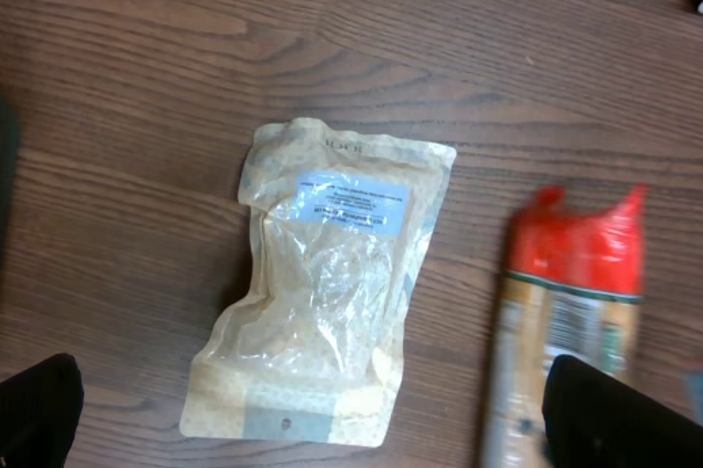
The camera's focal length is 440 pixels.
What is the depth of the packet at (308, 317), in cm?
31.2
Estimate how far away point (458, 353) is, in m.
0.336
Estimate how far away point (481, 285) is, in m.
0.330
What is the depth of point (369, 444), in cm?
33.2
